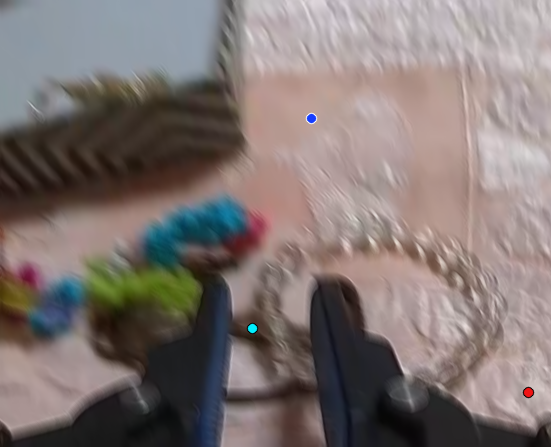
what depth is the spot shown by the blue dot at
Around 19.6 centimetres.
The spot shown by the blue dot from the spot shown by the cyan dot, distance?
Around 8.7 centimetres.
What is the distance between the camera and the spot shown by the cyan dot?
Around 15.1 centimetres.
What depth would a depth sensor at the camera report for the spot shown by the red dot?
Around 12.1 centimetres.
